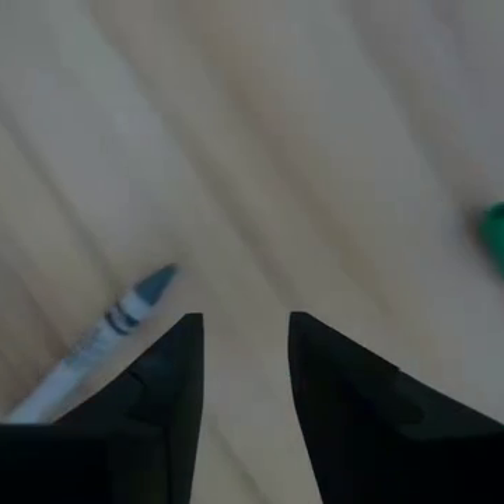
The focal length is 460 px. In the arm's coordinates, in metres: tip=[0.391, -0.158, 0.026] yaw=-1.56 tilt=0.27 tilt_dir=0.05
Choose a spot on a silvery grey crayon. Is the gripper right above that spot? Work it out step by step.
Silvery grey crayon: at (129, 312)
Where the gripper would land: (238, 307)
Gap right in the picture ≈ -0.032 m
Gap up in the picture ≈ -0.002 m
Picture right, in the arm's axes = (cos(yaw), sin(yaw)) = (cos(-1.56), sin(-1.56)) = (0.011, -1.000)
Picture up, in the arm's axes = (-sin(yaw), cos(yaw)) = (1.000, 0.011)
Move = gap right · picture right + gap up · picture up = -0.032 · (0.011, -1.000) + (-0.002) · (1.000, 0.011) = (-0.002, 0.032) m
New position = tip + move = (0.391, -0.158) + (-0.002, 0.032) = (0.389, -0.126) m
Distance to move = √((-0.002)² + 0.032²) = 0.032 m
Lined up (within 0.02 m)? 0.032 ≥ 0.02, so no
